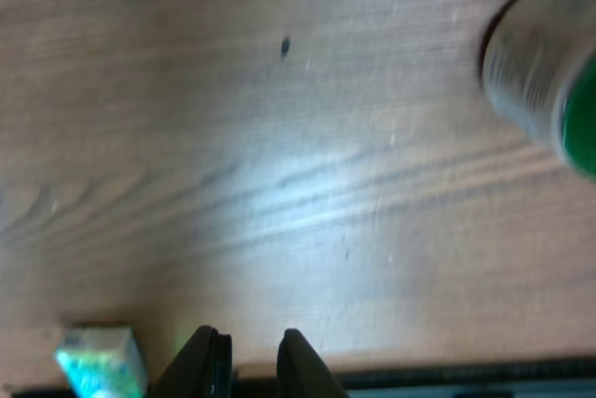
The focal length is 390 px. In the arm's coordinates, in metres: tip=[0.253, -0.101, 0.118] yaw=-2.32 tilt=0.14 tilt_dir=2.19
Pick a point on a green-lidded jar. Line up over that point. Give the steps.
Green-lidded jar: at (556, 70)
Where the gripper would land: (256, 135)
Offset right in the image ~ 0.106 m
Offset up in the image ~ 0.046 m
Image right, in the arm's axes = (cos(yaw), sin(yaw)) = (cos(-2.32), sin(-2.32)) = (-0.681, -0.732)
Image up, in the arm's axes = (-sin(yaw), cos(yaw)) = (0.732, -0.681)
Move = offset right * image right + offset up * image up = 0.106 * (-0.681, -0.732) + 0.046 * (0.732, -0.681) = (-0.039, -0.109) m
Target = tip + move = (0.253, -0.101) + (-0.039, -0.109) = (0.214, -0.210) m
Distance to move = sqrt((-0.039)**2 + (-0.109)**2) = 0.116 m
Lined up before the move (within 0.02 m)? 0.116 >= 0.02, so no
